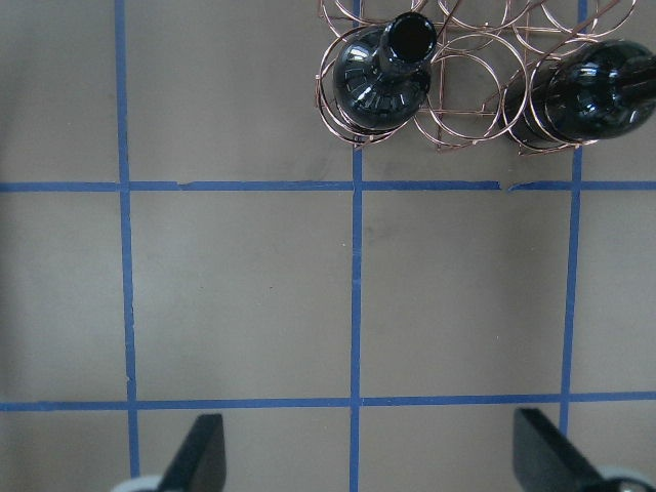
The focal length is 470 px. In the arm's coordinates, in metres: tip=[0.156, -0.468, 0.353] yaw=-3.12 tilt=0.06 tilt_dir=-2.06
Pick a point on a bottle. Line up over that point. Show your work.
Bottle: at (376, 101)
Spot straight below the gripper: (334, 285)
Gap right in the picture ≈ 0.027 m
Gap up in the picture ≈ 0.151 m
Picture right, in the arm's axes = (cos(yaw), sin(yaw)) = (cos(-3.12), sin(-3.12)) = (-1.000, -0.022)
Picture up, in the arm's axes = (-sin(yaw), cos(yaw)) = (0.022, -1.000)
Move = gap right · picture right + gap up · picture up = 0.027 · (-1.000, -0.022) + 0.151 · (0.022, -1.000) = (-0.024, -0.152) m
New position = tip + move = (0.156, -0.468) + (-0.024, -0.152) = (0.132, -0.620) m
Distance to move = √((-0.024)² + (-0.152)²) = 0.154 m
Lined up before the move (within 0.02 m)? 0.154 ≥ 0.02, so no
